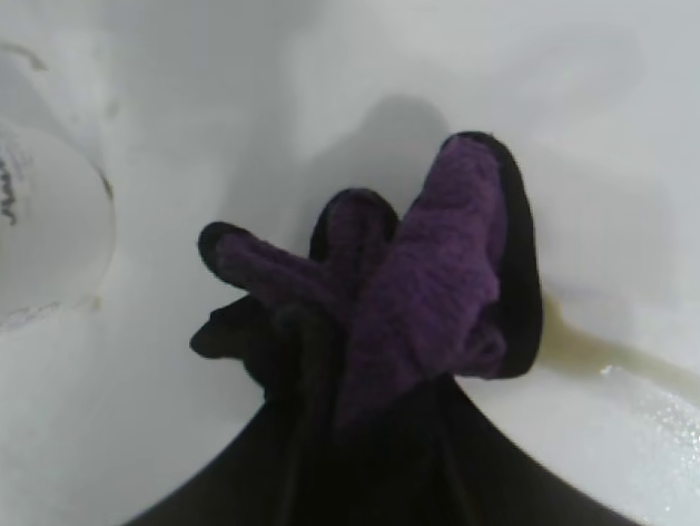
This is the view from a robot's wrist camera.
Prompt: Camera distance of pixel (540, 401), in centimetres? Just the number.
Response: 14.9

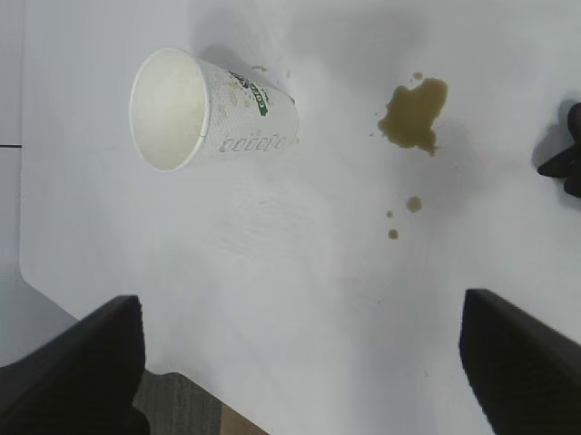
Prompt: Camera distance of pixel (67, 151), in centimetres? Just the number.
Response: 61.1

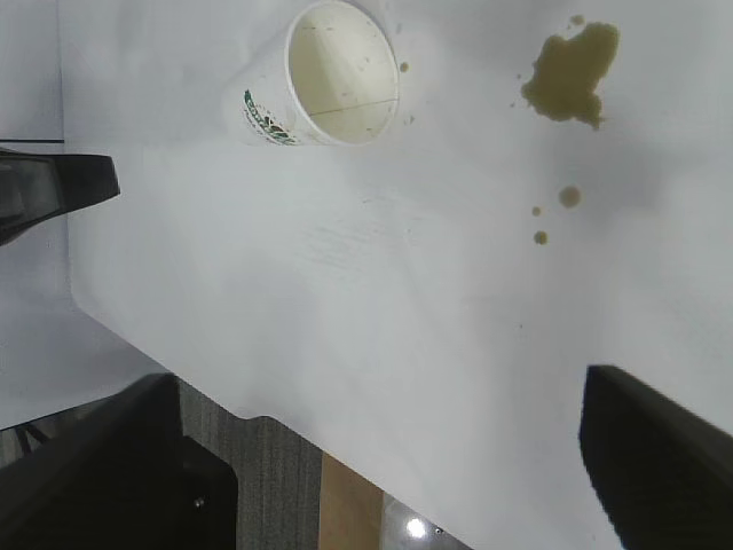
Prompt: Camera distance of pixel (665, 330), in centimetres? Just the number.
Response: 28.9

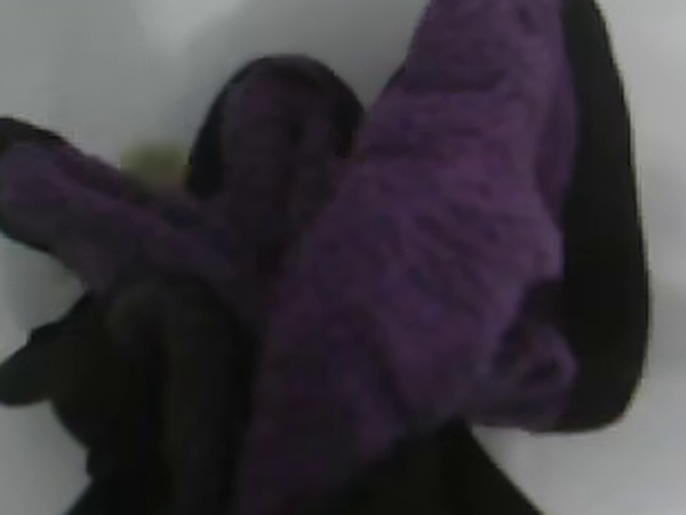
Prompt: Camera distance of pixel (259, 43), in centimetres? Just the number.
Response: 13.4

